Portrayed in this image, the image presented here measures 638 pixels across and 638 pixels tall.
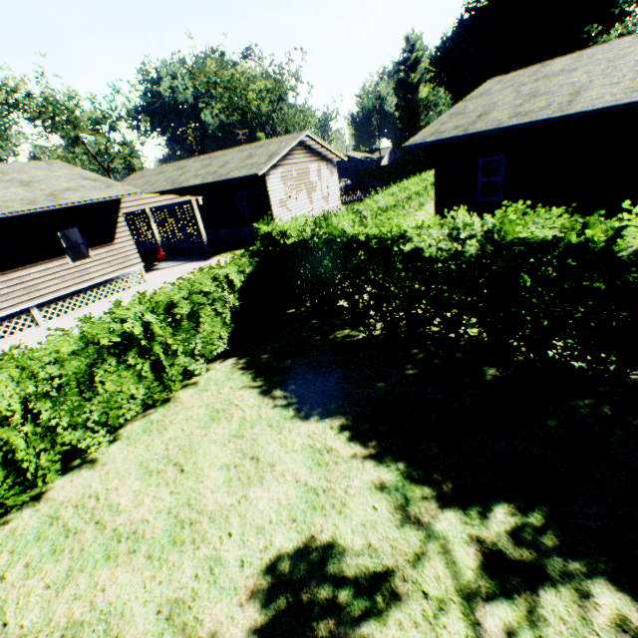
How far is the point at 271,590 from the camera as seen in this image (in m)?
3.64

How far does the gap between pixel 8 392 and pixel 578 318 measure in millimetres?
8496

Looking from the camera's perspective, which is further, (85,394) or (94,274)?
(94,274)

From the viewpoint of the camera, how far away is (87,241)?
14.6 metres

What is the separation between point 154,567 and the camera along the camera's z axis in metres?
4.07

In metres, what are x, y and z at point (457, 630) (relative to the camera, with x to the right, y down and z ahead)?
(1.34, 3.03, 3.11)

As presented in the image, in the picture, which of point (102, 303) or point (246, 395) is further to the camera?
point (102, 303)

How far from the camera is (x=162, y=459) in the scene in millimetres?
5715

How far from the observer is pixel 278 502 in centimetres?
460

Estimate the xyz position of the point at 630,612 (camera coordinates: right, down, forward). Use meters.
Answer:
(2.96, 2.79, 3.03)

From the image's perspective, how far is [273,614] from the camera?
11.3 feet

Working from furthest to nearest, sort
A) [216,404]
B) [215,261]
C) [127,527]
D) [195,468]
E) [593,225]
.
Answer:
[215,261], [216,404], [195,468], [127,527], [593,225]

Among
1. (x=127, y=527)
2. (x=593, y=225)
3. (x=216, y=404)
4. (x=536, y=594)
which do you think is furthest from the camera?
(x=216, y=404)

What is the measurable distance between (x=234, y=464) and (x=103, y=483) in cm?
228

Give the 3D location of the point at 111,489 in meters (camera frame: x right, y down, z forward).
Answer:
(-3.44, 2.83, 5.28)

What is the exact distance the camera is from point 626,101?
8039mm

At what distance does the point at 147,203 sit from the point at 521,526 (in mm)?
19360

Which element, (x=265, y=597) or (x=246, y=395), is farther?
(x=246, y=395)

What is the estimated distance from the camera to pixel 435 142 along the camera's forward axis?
12453mm

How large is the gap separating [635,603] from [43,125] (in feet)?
203

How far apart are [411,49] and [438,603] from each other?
8277 centimetres

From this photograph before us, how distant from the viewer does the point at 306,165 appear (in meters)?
24.5

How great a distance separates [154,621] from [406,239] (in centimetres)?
680
